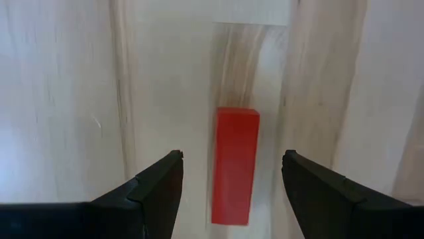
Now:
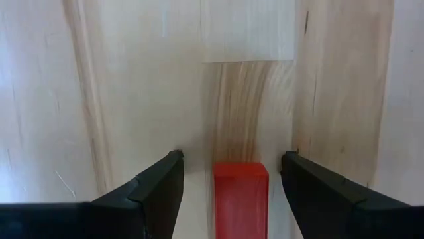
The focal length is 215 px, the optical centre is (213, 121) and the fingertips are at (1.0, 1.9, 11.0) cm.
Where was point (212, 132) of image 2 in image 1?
[217, 82]
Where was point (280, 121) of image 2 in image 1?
[273, 75]
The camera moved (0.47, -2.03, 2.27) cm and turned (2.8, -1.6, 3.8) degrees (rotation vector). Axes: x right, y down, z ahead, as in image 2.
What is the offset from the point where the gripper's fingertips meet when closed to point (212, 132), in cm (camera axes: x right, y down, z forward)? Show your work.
Match in image 1: (217, 82)
Lens distortion: small
Without the rotation = (217, 82) rotated by (-2.8, 1.6, -3.8) degrees = (221, 92)
Parallax in y = 92 − 132 = -40 px
Pixels from centre = 92 − 121 = -29 px
Depth = (focal length × move down − pixels from centre × move ahead) ÷ parallax = (215 × (-2.03) − (-29) × 2.27) ÷ (-40) = (-436.45 − (-65.83)) ÷ (-40) = -370.62 ÷ (-40) = 9.3 cm
Right of the camera = (x − centre x) × depth ÷ focal length = (212 − 213) × 9.3 ÷ 215 = 0.0 cm
Down from the camera = (y − centre y) × depth ÷ focal length = (132 − 121) × 9.3 ÷ 215 = 0.5 cm
From the fingertips = (right, down, depth) − fingertips = (0.0, 0.5, 9.3) − (1.0, 1.9, 11.0) = (-1.0, -1.4, -1.7) cm
Between the fingers? no
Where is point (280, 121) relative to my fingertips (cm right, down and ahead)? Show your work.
Match in image 1: (273, 75)
Lens distortion: small
Without the rotation = (273, 75) rotated by (-2.8, 1.6, -3.8) degrees = (276, 82)
Parallax in y = 82 − 121 = -39 px
Pixels from centre = 82 − 121 = -39 px
Depth = (focal length × move down − pixels from centre × move ahead) ÷ parallax = (215 × (-2.03) − (-39) × 2.27) ÷ (-39) = (-436.45 − (-88.53)) ÷ (-39) = -347.92 ÷ (-39) = 8.9 cm
Right of the camera = (x − centre x) × depth ÷ focal length = (280 − 213) × 8.9 ÷ 215 = 2.8 cm
Down from the camera = (y − centre y) × depth ÷ focal length = (121 − 121) × 8.9 ÷ 215 = 0.0 cm
From the fingertips = (right, down, depth) − fingertips = (2.8, 0.0, 8.9) − (1.0, 1.9, 11.0) = (1.8, -1.9, -2.1) cm
Between the fingers? no
